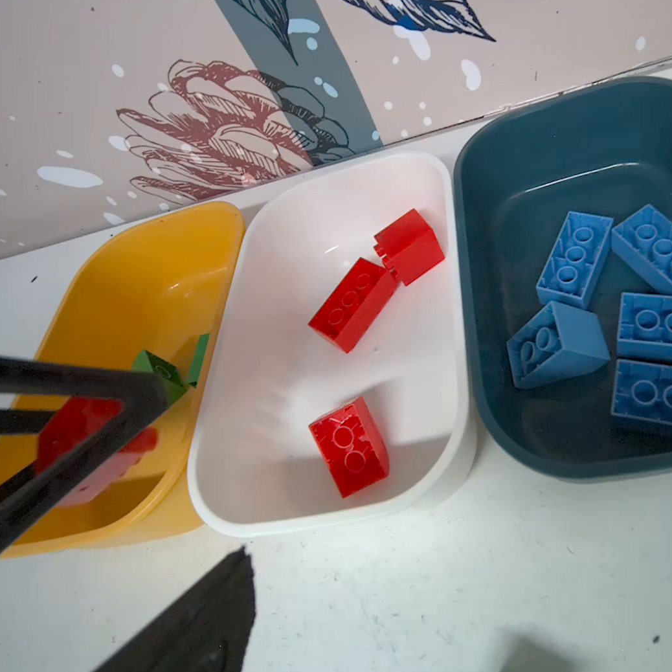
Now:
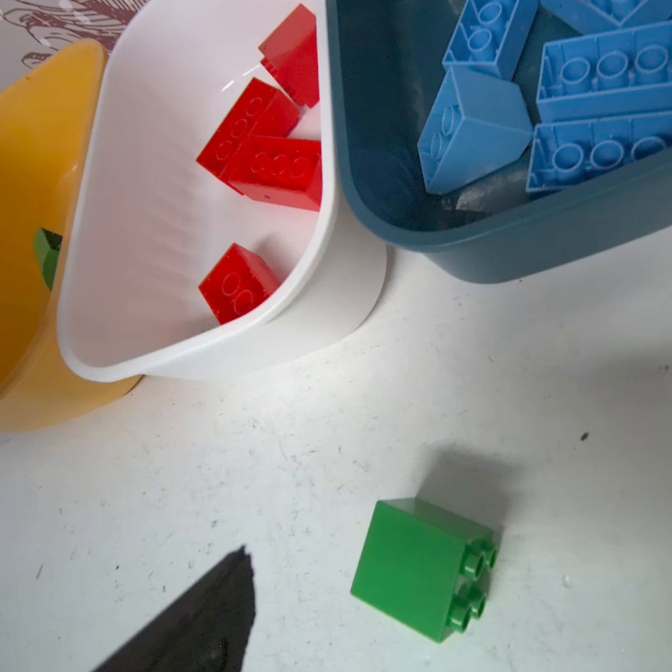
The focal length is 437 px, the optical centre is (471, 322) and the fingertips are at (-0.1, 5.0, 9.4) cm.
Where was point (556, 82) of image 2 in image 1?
[632, 326]
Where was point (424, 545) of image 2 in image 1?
out of view
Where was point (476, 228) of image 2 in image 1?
[587, 471]
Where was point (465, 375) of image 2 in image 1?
[545, 561]
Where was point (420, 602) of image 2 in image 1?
out of view
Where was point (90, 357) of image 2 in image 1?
[219, 510]
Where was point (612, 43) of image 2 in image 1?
out of view
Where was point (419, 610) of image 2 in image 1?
out of view
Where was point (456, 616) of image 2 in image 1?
out of view
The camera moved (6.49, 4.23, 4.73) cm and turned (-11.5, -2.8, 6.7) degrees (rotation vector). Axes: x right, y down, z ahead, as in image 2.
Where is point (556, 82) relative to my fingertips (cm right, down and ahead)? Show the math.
Match in image 1: (632, 326)
Lens distortion: small, but non-square pixels can throw off triangulation
Estimated depth: about 20.7 cm
Right of the camera: about 4.0 cm
Down from the camera: about -10.7 cm
Offset = (right, down, depth) - fingertips = (4.0, -10.7, 20.7) - (-0.1, 5.0, 9.4) = (4.1, -15.7, 11.3) cm
Would the fingertips close on that exact spot? no
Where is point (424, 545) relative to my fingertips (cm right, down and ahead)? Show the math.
Match in image 1: out of view, so can't triangulate
Estimated depth: about 15.4 cm
Right of the camera: about -1.6 cm
Down from the camera: about 7.4 cm
Offset = (right, down, depth) - fingertips = (-1.6, 7.4, 15.4) - (-0.1, 5.0, 9.4) = (-1.5, 2.4, 6.0) cm
Would the fingertips close on that exact spot? no
